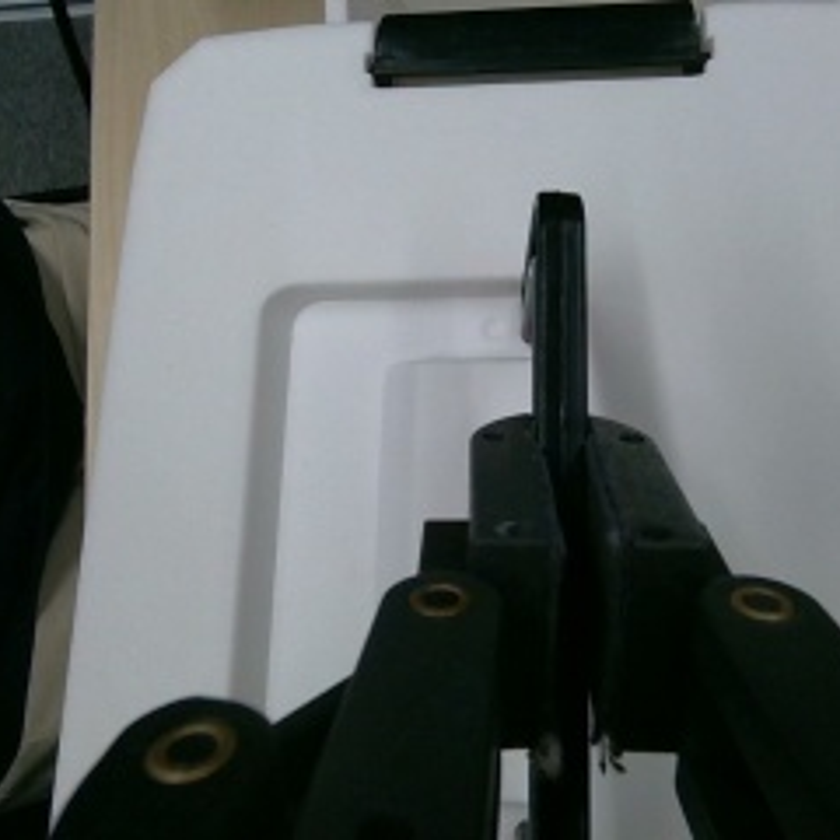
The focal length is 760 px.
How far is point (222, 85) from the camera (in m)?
0.165
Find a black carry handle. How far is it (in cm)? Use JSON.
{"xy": [631, 36], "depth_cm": 14.3}
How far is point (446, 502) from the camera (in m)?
0.137
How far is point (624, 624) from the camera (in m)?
0.074
